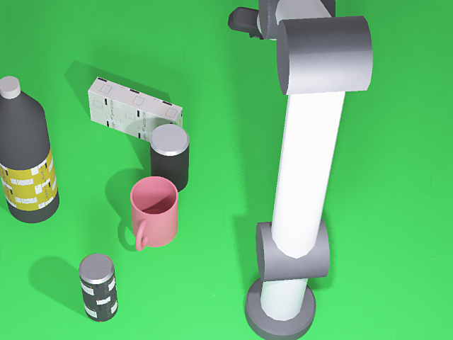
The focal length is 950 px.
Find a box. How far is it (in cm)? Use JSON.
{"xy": [130, 109], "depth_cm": 167.2}
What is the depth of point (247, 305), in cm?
150.8
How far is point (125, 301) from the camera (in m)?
1.539
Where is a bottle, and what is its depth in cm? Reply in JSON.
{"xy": [25, 156], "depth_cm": 146.3}
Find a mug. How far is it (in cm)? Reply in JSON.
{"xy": [154, 202], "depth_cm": 162.3}
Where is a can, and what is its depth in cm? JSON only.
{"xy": [170, 154], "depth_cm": 156.6}
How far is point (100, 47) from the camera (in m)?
1.855
